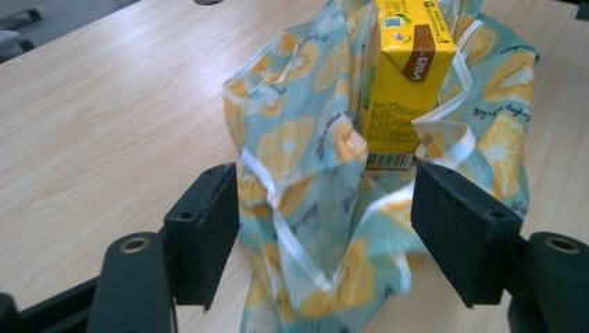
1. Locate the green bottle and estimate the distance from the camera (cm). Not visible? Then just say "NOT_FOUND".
NOT_FOUND
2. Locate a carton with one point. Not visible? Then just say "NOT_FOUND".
column 406, row 77
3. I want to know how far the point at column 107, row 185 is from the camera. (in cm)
24.9
